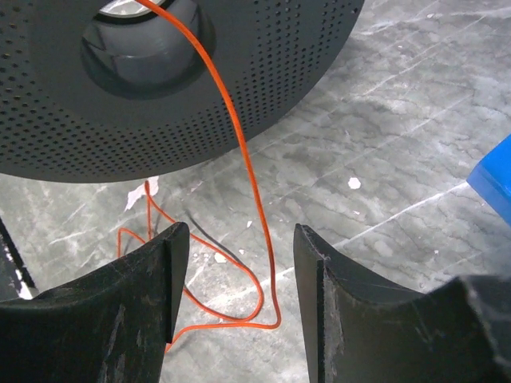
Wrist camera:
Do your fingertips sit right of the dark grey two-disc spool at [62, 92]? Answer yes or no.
Yes.

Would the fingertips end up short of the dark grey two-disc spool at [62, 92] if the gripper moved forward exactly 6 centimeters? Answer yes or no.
No.

